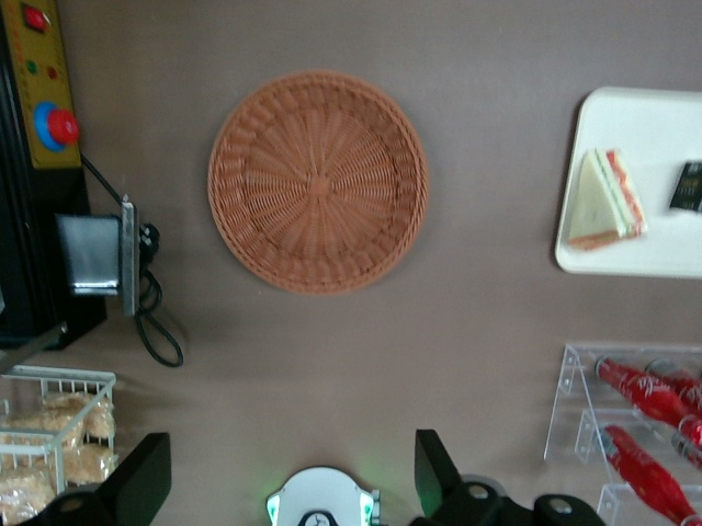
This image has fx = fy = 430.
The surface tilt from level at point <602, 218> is 83°.
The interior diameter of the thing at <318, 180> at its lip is 28 centimeters.
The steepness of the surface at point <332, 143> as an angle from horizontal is 5°.
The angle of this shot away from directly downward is 14°.
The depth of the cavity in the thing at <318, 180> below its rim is 4 centimeters.
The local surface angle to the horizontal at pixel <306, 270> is 45°.
